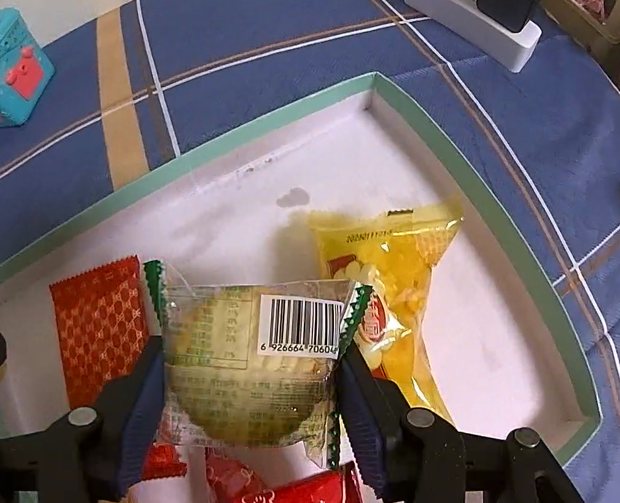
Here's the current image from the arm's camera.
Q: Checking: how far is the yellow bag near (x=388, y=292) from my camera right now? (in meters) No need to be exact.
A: Roughly 0.14 m.
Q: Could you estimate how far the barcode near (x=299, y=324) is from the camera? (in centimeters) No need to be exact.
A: Roughly 11 cm.
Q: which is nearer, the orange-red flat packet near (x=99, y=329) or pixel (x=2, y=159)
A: The orange-red flat packet near (x=99, y=329).
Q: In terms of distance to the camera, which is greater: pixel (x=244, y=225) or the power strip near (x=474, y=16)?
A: The power strip near (x=474, y=16).
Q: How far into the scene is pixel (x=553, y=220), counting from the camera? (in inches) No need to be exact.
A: Roughly 8 in.
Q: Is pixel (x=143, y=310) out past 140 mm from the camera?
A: Yes.
